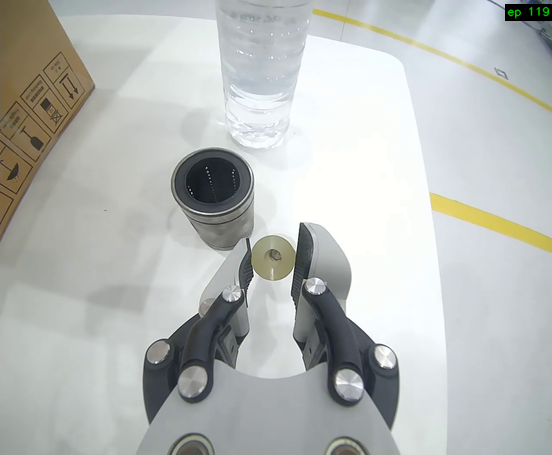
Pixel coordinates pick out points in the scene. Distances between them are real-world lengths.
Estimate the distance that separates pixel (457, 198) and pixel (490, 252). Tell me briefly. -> 28.8 centimetres or so.
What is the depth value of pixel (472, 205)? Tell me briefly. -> Roughly 100.1 centimetres.
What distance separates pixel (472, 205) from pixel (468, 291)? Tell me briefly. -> It's about 46.0 centimetres.
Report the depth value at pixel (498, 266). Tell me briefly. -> About 89.7 centimetres from the camera.
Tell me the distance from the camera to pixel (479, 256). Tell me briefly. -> It's 90.3 centimetres away.
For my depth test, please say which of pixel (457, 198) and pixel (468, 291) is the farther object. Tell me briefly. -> Pixel (457, 198) is the more distant one.
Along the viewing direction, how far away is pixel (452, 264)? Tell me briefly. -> Around 87.5 centimetres.
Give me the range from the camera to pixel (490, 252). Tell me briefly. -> The camera is 91.7 centimetres from pixel (490, 252).
